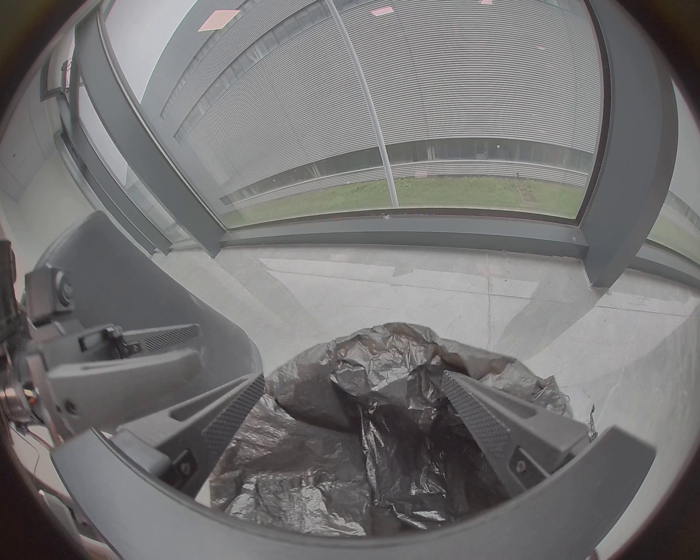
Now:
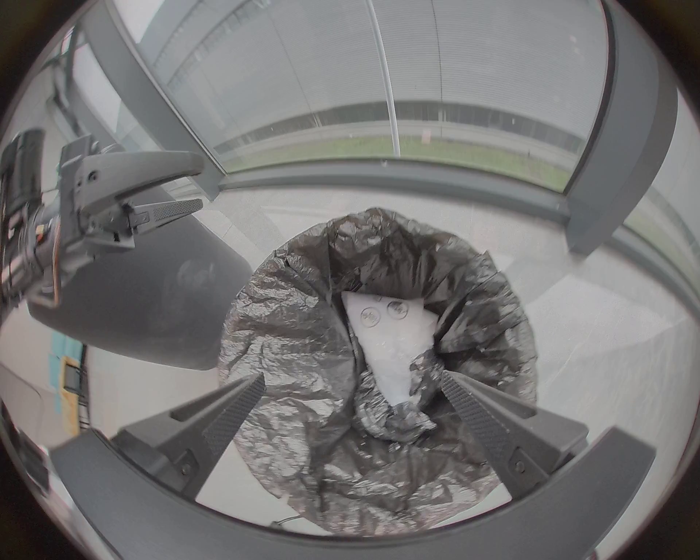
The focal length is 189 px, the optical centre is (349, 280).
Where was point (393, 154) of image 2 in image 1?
[392, 202]
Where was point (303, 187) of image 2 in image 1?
[304, 244]
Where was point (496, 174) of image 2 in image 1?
[506, 215]
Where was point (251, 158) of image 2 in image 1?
[252, 214]
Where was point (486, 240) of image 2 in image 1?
[508, 292]
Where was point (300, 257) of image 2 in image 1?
[295, 387]
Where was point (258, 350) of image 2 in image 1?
[252, 489]
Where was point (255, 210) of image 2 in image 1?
[256, 269]
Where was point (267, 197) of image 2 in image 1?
[268, 255]
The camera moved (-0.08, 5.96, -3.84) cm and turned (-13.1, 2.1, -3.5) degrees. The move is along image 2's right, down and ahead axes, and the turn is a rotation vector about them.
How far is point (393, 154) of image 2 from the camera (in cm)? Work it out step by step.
Match in image 1: (392, 202)
Lens distortion: too large to triangulate
Depth by eye ≈ 47.4 cm
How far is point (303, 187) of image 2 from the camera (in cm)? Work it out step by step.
Match in image 1: (304, 244)
Lens distortion: too large to triangulate
Depth by eye ≈ 62.1 cm
